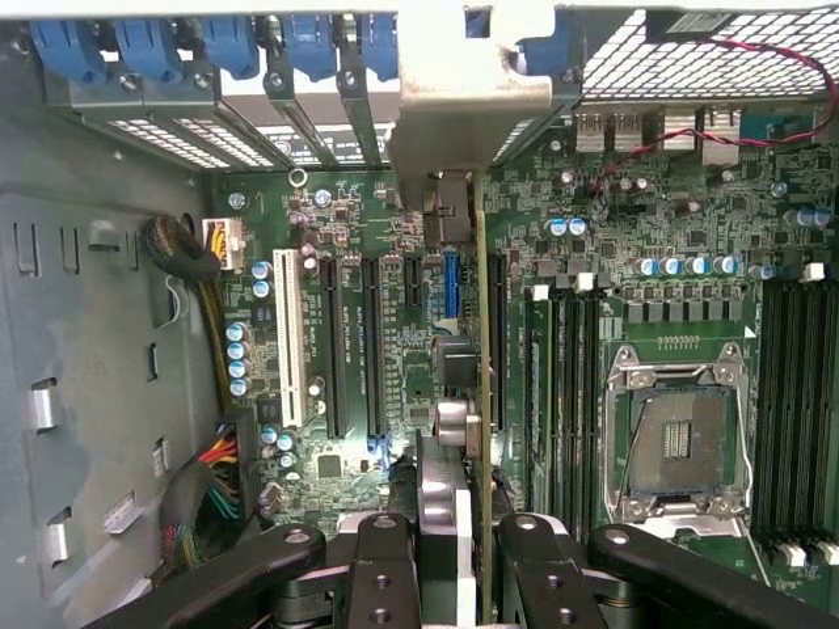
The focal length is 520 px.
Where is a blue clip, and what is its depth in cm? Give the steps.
Pixel: (315, 46)
Edge pixels: (287, 50), (335, 45)
Size in the image = √((335 - 287)² + (50 - 45)²) = 48 px
True size ≈ 1.2 cm
Depth = focal length × true size / size in the image = 520 × 1.2 / 48 = 13.0 cm
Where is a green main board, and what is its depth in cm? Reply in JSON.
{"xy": [656, 261], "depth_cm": 25.6}
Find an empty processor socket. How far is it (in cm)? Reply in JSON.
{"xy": [674, 444], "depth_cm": 26.9}
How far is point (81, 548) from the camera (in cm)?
15.3
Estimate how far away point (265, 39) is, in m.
0.135
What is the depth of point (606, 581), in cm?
9.3
